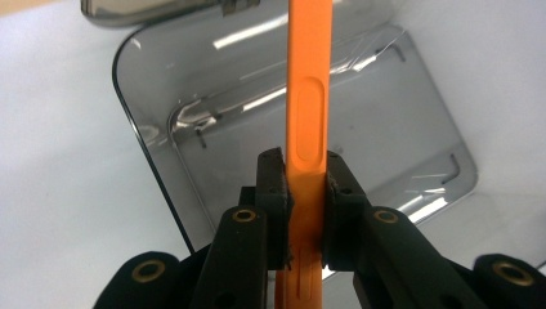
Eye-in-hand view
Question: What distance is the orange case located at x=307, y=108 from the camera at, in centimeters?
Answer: Approx. 9 centimeters

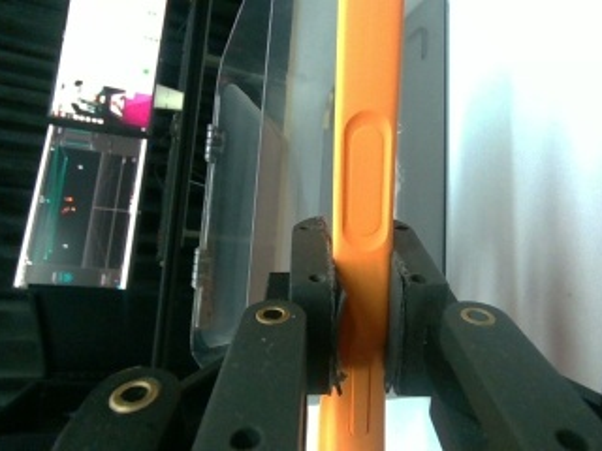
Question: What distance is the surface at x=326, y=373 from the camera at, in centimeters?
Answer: Approx. 8 centimeters

